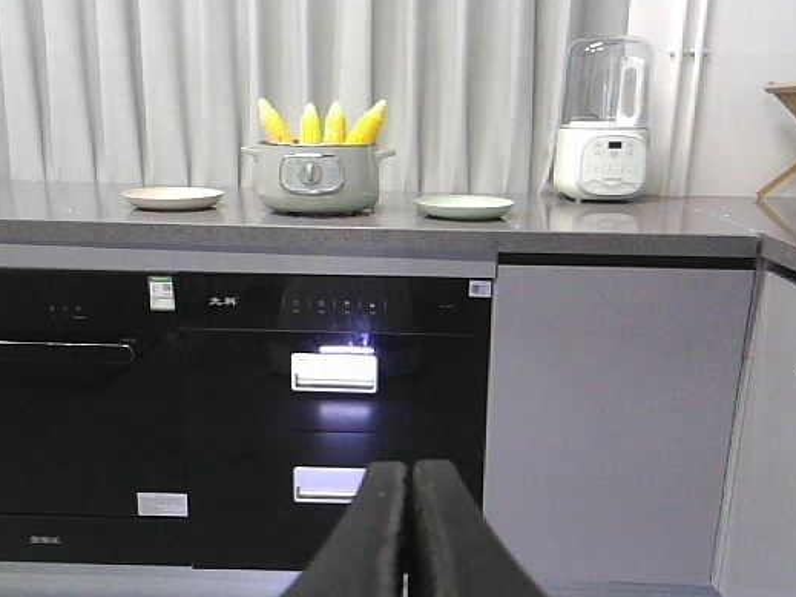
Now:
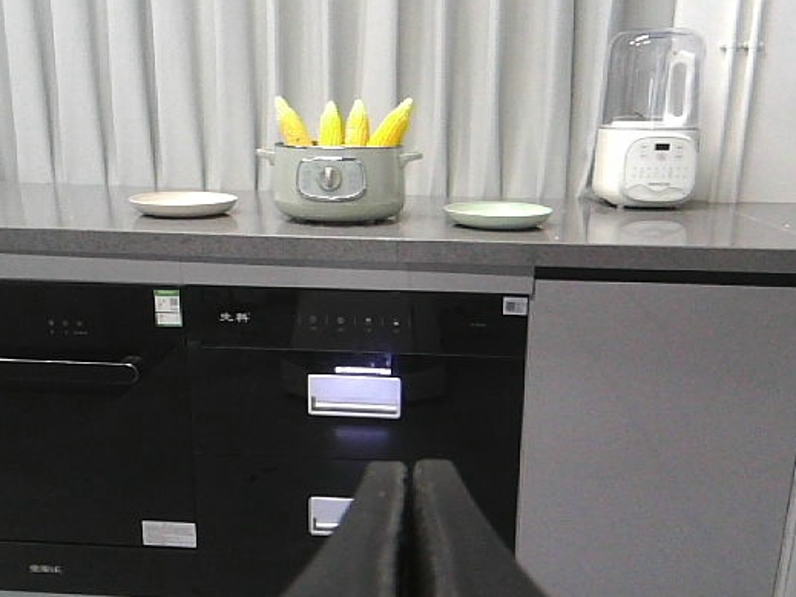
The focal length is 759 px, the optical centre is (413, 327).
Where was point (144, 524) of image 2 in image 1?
[139, 495]
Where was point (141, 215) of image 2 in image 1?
[134, 208]
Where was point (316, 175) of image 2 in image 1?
[298, 171]
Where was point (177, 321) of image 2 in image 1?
[170, 305]
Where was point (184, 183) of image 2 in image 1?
[171, 180]
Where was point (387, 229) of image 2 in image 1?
[363, 220]
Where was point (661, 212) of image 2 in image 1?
[615, 205]
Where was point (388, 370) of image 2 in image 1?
[365, 349]
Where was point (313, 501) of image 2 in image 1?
[297, 471]
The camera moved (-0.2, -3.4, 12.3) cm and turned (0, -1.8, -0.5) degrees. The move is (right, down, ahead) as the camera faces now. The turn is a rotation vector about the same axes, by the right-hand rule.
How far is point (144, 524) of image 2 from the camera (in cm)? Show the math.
Same point in image 1: (139, 495)
Lens distortion: small
Without the rotation = (139, 495) rotated by (0, 1.8, 0.5) degrees = (164, 491)
Shift in y = 491 - 524 = -33 px
Pixels from centre = 491 - 327 = 164 px
Depth = (focal length × move down - pixels from centre × move ahead) / shift = (759 × (-3.4) - 164 × 12.3) / (-33) = (-2580.6 - 2017.2) / (-33) = -4597.8 / (-33) = 139.3 cm
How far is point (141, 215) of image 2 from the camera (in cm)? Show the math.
Same point in image 1: (134, 208)
Lens distortion: small
Without the rotation = (134, 208) rotated by (0, 1.8, 0.5) degrees = (162, 207)
Shift in x = 162 - 141 = 21 px
Pixels from centre = 162 - 413 = -251 px
Depth = (focal length × move right - pixels from centre × move ahead) / shift = (759 × (-0.2) - (-251) × 12.3) / 21 = (-151.8 - (-3087.3)) / 21 = 2935.5 / 21 = 139.8 cm
